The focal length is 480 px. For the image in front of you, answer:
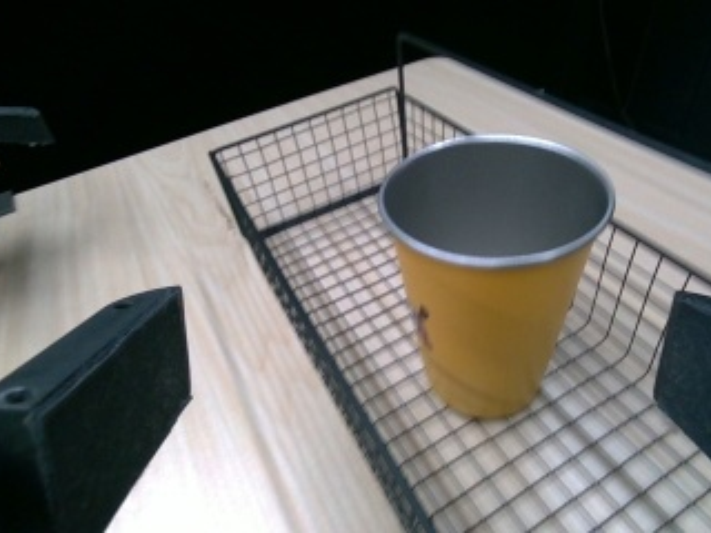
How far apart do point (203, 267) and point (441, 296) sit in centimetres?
23.4

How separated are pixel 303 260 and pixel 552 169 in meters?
0.192

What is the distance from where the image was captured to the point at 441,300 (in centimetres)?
17.6

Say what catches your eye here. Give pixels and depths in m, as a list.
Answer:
- cup (496,267): 0.150 m

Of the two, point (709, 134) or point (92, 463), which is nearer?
point (92, 463)

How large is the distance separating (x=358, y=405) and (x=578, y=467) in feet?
0.387

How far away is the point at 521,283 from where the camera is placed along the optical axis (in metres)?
0.156

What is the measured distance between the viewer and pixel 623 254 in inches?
12.00

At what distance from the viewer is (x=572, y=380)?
0.242 meters

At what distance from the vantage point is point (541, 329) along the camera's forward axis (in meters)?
0.181

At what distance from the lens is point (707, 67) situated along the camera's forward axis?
124.0 centimetres

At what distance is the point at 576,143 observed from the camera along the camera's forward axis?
1.354ft

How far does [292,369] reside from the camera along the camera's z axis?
0.277 meters

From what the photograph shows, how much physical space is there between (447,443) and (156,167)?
0.399m

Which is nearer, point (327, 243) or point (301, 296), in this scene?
point (301, 296)

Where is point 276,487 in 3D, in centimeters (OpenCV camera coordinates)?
(-3.7, 10.4, 22.7)

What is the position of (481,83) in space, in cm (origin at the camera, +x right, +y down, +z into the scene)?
(14.0, -20.5, 53.3)

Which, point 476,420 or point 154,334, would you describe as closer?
point 154,334
